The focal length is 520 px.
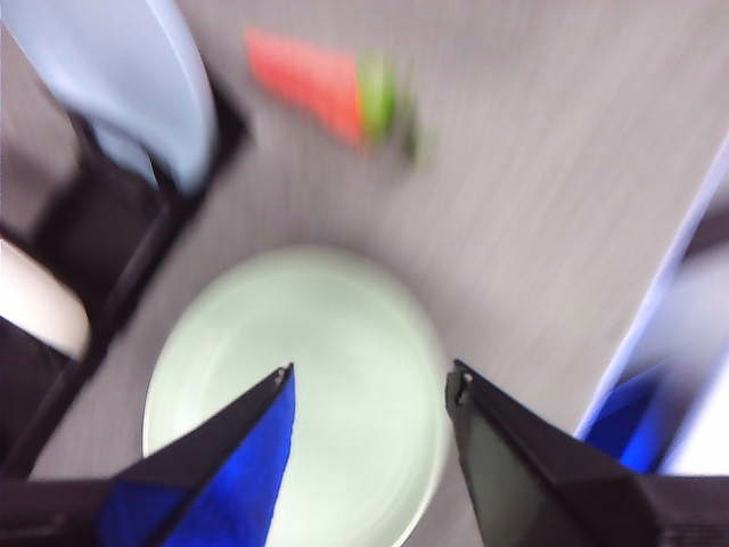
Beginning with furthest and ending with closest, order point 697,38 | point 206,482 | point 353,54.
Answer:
point 353,54
point 697,38
point 206,482

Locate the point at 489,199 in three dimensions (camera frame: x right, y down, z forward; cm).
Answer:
(7.8, -5.0, 34.9)

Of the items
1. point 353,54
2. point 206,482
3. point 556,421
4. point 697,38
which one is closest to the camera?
point 206,482

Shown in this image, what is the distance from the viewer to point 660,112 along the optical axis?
1.091 ft

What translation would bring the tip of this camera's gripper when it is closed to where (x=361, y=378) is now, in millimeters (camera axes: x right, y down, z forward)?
(-7, 40, 198)

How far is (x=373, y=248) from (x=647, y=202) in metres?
0.177

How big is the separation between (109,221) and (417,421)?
0.905 feet

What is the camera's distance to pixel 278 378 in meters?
0.120

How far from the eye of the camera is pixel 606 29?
35.1 cm

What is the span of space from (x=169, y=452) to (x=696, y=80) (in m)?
0.375

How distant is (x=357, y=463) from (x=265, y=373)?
3.35 inches

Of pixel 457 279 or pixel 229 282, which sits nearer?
pixel 457 279

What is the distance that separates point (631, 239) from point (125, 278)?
0.345 meters

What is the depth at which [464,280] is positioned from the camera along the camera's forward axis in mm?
340

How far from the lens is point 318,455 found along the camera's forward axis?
0.328 metres

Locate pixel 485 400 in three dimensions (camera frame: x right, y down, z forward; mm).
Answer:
(23, 26, 106)

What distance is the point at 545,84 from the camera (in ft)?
1.167

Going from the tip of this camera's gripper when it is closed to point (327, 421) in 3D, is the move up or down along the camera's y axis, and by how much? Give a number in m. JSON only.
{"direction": "down", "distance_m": 0.067}

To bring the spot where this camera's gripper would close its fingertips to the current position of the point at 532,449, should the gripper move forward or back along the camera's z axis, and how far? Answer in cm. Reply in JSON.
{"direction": "back", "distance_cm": 4.6}

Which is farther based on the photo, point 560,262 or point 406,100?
point 406,100

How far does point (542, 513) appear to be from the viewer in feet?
0.258

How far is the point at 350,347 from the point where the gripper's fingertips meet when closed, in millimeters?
207

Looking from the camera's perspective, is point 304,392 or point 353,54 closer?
point 304,392

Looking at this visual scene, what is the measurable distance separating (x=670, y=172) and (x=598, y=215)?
0.164ft

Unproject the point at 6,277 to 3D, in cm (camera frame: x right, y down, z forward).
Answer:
(-19.0, 0.2, 27.0)

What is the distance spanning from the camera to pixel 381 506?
0.311m

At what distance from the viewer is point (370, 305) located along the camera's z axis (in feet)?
1.138
